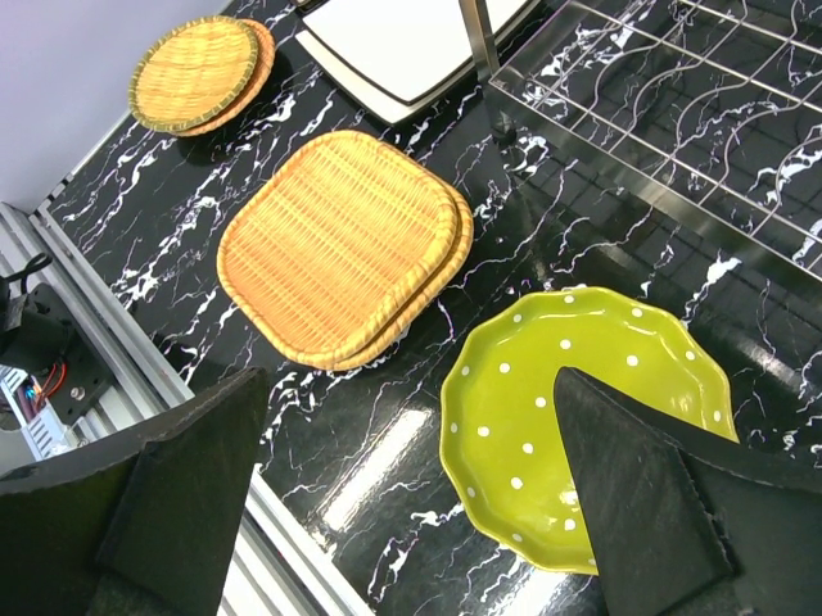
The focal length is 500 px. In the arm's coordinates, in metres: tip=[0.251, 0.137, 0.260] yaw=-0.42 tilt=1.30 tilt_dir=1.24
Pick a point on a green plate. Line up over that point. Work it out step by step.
Green plate: at (501, 443)
Spot straight below the gripper: (519, 468)
Gap right in the picture ≈ -0.011 m
Gap up in the picture ≈ 0.018 m
Picture right, in the arm's axes = (cos(yaw), sin(yaw)) = (cos(-0.42), sin(-0.42)) = (0.913, -0.408)
Picture up, in the arm's axes = (-sin(yaw), cos(yaw)) = (0.408, 0.913)
Move = gap right * picture right + gap up * picture up = -0.011 * (0.913, -0.408) + 0.018 * (0.408, 0.913) = (-0.003, 0.021) m
Goal = tip + move = (0.251, 0.137) + (-0.003, 0.021) = (0.248, 0.158) m
Length of the move = sqrt((-0.003)^2 + 0.021^2) = 0.021 m
Lined up to begin with (within 0.02 m)? 0.021 >= 0.02, so no
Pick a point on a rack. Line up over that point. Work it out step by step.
Rack: at (689, 99)
Spot straight below the gripper: (519, 468)
Gap right in the picture ≈ 0.171 m
Gap up in the picture ≈ 0.293 m
Picture right, in the arm's axes = (cos(yaw), sin(yaw)) = (cos(-0.42), sin(-0.42)) = (0.913, -0.408)
Picture up, in the arm's axes = (-sin(yaw), cos(yaw)) = (0.408, 0.913)
Move = gap right * picture right + gap up * picture up = 0.171 * (0.913, -0.408) + 0.293 * (0.408, 0.913) = (0.276, 0.198) m
Goal = tip + move = (0.251, 0.137) + (0.276, 0.198) = (0.527, 0.335) m
Length of the move = sqrt(0.276^2 + 0.198^2) = 0.340 m
Lined up to begin with (within 0.02 m)? 0.340 >= 0.02, so no
